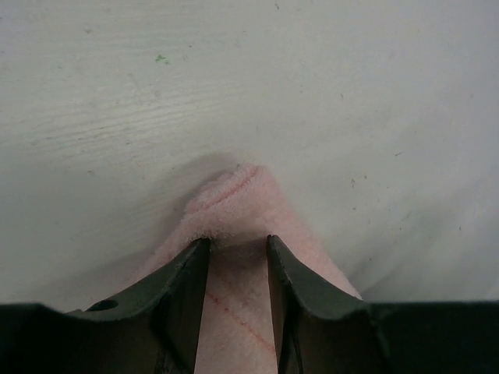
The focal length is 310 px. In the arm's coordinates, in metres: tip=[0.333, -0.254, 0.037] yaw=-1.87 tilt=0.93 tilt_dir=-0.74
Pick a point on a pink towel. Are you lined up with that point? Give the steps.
Pink towel: pixel (239, 208)
Going straight down, the gripper lands at: (230, 237)
Gap right in the image ≈ 0.004 m
Gap up in the image ≈ 0.014 m
Image right, in the arm's axes = (cos(yaw), sin(yaw)) = (cos(-1.87), sin(-1.87)) = (-0.295, -0.956)
Image up, in the arm's axes = (-sin(yaw), cos(yaw)) = (0.956, -0.295)
Move = gap right × image right + gap up × image up = 0.004 × (-0.295, -0.956) + 0.014 × (0.956, -0.295) = (0.012, -0.008) m
New position = tip + move = (0.333, -0.254) + (0.012, -0.008) = (0.345, -0.262) m
Distance to move = √(0.012² + (-0.008)²) = 0.014 m
Lined up (within 0.02 m)? 0.014 < 0.02, so yes
